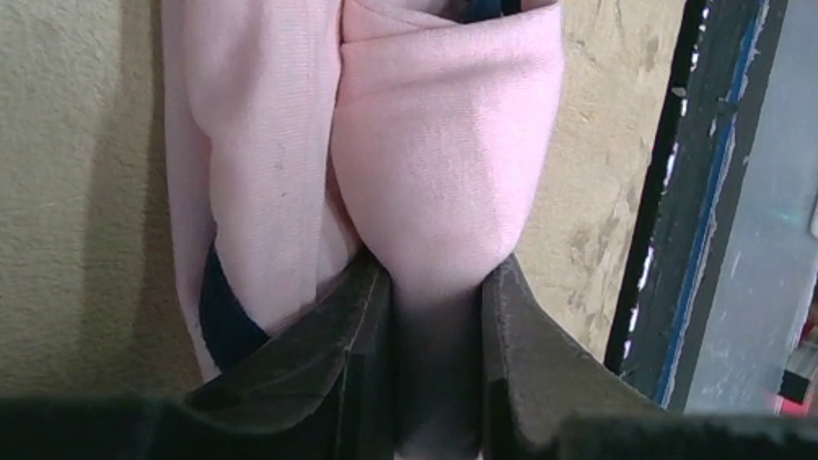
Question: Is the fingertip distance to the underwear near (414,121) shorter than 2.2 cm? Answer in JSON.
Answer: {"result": false}

